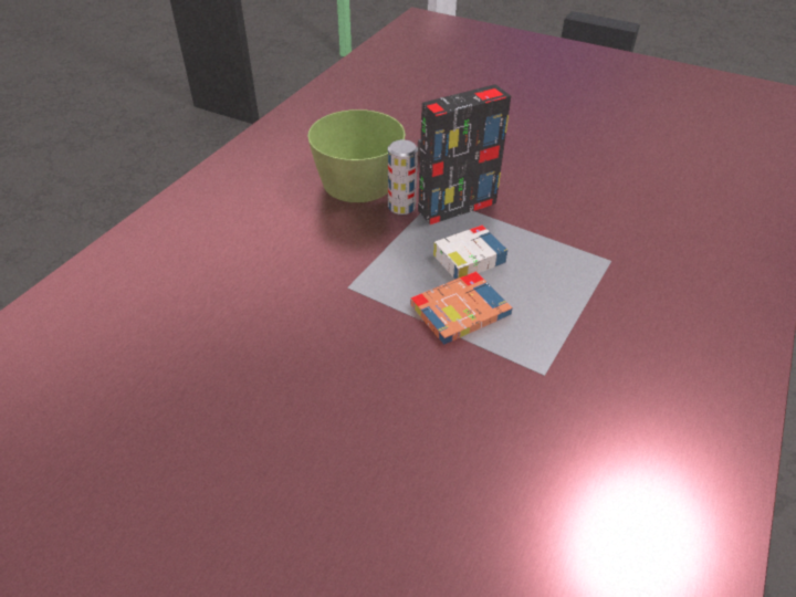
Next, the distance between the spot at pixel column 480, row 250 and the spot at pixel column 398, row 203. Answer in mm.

About 196 millimetres.

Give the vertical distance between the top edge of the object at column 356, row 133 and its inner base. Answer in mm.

About 103 millimetres.

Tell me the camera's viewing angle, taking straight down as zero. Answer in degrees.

About 46 degrees.

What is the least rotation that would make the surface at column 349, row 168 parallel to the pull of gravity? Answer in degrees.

About 8 degrees.

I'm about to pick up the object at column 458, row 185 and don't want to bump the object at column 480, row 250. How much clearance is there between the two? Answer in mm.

About 75 millimetres.

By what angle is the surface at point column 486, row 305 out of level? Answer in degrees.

About 0 degrees.

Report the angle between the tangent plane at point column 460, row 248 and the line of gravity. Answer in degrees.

About 90 degrees.

